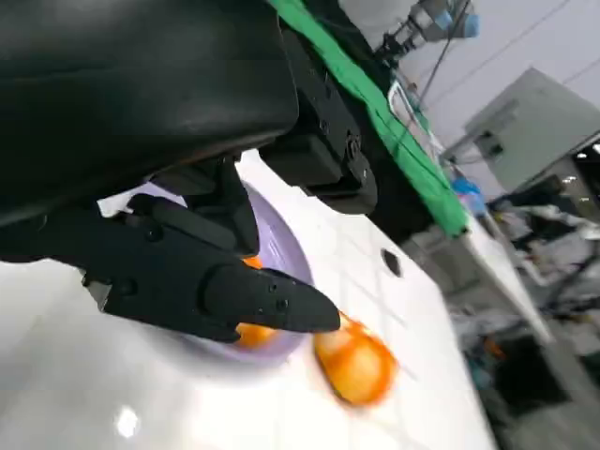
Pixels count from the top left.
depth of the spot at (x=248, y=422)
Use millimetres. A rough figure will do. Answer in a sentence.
I'd say 262 mm.
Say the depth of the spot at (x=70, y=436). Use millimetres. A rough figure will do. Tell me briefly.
About 186 mm.
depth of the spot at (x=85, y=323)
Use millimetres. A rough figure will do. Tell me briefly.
Maybe 224 mm.
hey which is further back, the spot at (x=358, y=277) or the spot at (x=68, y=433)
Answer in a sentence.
The spot at (x=358, y=277) lies farther out.
